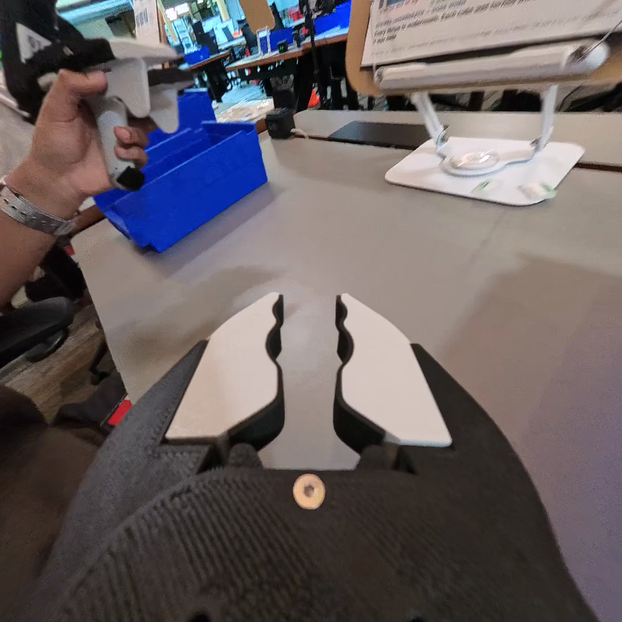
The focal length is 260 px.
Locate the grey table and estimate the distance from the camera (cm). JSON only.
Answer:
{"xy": [404, 269], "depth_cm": 30.1}

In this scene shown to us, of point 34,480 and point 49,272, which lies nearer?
point 34,480

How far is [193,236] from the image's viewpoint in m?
0.475

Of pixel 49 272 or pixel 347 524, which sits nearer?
pixel 347 524

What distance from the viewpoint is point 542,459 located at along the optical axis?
0.167 m

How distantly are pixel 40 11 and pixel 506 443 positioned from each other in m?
0.503

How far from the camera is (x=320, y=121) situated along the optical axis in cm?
72.6

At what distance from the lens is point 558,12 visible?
214 mm

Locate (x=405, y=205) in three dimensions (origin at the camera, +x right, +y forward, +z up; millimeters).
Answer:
(138, 382, 155)

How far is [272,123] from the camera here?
692 millimetres

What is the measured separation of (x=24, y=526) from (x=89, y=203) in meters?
0.708

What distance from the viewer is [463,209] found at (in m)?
0.344

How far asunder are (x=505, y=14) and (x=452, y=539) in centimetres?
39.1

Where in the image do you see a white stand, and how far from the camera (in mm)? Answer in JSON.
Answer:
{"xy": [484, 168], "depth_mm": 375}

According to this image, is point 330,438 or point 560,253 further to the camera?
point 560,253

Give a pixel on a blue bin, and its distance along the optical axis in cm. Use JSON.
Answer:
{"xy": [188, 181], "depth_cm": 43.4}

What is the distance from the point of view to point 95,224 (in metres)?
0.629

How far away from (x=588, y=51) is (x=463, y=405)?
0.318 metres

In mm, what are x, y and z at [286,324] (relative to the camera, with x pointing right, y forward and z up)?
(-28, 291, -15)

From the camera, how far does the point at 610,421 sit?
17.1cm

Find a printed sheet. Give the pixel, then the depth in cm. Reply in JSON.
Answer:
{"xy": [488, 30], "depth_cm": 24.5}
